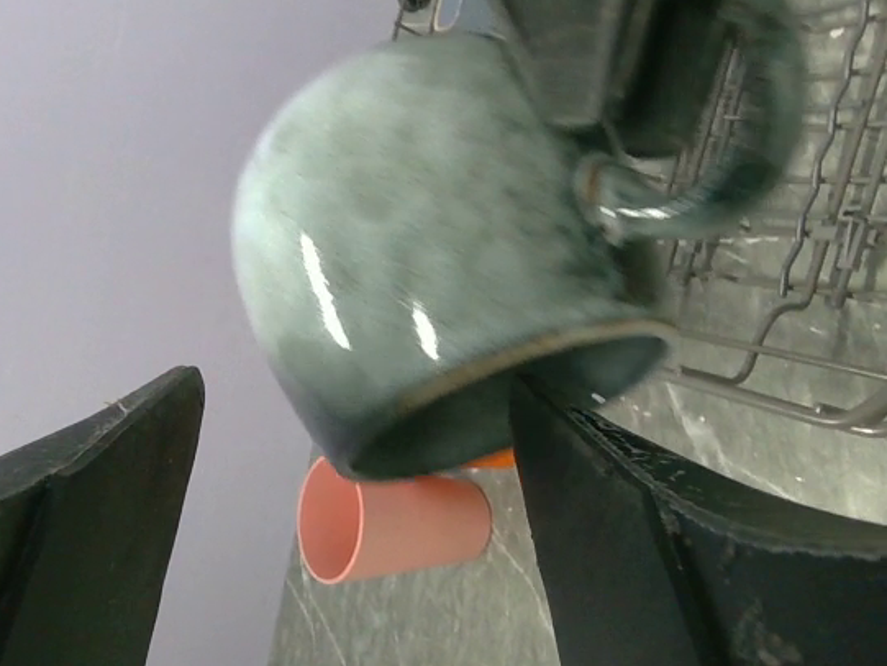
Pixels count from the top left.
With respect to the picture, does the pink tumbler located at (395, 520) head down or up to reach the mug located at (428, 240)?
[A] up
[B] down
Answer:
[A] up
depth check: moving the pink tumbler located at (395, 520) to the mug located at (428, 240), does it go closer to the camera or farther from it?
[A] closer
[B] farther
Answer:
[A] closer
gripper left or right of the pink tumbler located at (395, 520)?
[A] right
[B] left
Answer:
[B] left
